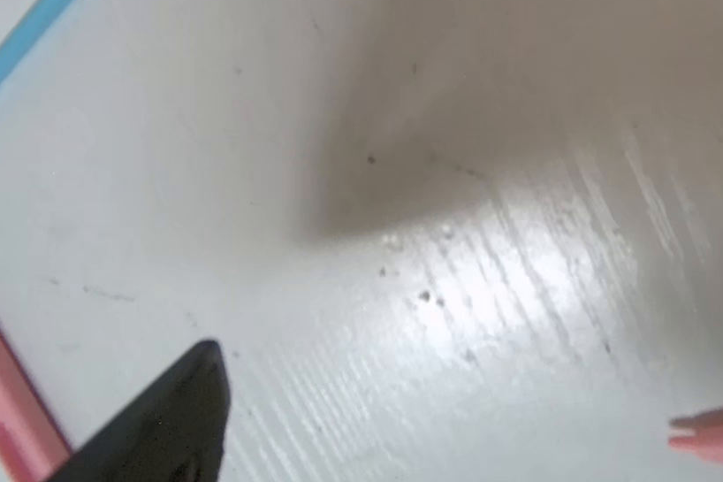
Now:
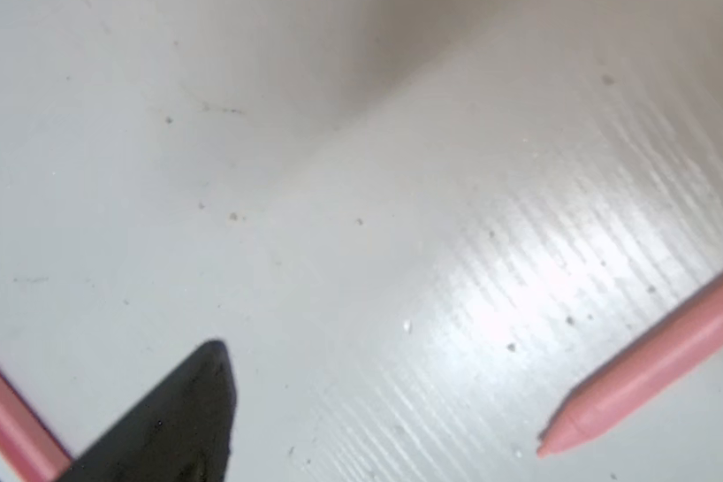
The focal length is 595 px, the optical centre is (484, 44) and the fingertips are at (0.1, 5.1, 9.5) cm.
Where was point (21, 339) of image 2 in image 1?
[73, 358]
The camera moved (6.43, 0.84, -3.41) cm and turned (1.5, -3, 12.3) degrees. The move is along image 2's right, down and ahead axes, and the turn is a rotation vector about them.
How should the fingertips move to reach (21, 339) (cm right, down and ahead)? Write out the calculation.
Match in image 1: (73, 358)
Lens distortion: small
Corrected for the turn = (73, 358) rotated by (-1.5, 3, -12.3) degrees = (187, 444)
Shift in x = 187 - 21 = 166 px
Pixels from centre = 187 - 484 = -297 px
Depth = (focal length × move right - pixels from centre × move ahead) / shift = (595 × 6.43 - (-297) × (-3.41)) / 166 = (3825.85 - 1012.77) / 166 = 2813.08 / 166 = 16.9 cm
Right of the camera ≈ -13.2 cm
Down from the camera ≈ 7.9 cm
From the fingertips = (right, down, depth) - fingertips = (-13.2, 7.9, 16.9) - (0.1, 5.1, 9.5) = (-13.3, 2.8, 7.4) cm
Would closing now pinch that exact spot? no
